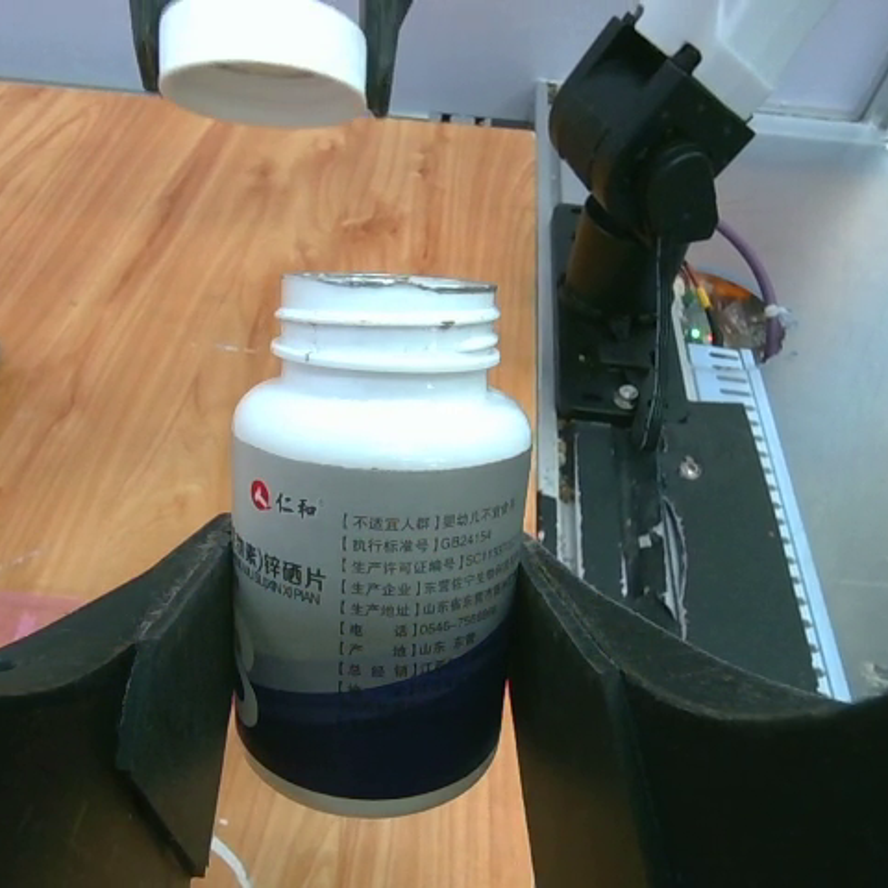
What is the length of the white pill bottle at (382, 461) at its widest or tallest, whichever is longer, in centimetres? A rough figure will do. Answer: 8 cm
